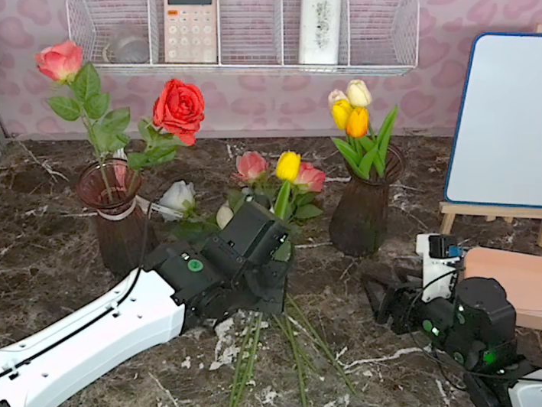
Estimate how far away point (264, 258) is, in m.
0.625
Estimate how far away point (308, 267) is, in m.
1.026
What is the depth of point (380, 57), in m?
1.009
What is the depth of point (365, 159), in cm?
86.9
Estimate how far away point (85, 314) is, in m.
0.503
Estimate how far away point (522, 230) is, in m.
1.071
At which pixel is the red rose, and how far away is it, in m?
(179, 107), 0.738 m
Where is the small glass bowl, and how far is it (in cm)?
(125, 50), 94.0 cm
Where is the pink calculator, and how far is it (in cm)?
(192, 17), 95.4 cm
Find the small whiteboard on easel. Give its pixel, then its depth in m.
(519, 149), 0.961 m
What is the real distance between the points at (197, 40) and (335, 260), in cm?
45.6
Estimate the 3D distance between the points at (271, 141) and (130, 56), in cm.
37.0
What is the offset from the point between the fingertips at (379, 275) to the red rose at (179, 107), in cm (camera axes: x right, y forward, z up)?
-29.2, -14.3, 23.9
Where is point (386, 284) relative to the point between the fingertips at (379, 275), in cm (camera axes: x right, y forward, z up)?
-1.0, -8.3, 0.1
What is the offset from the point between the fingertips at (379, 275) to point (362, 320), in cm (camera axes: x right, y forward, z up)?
-1.0, 7.6, -8.8
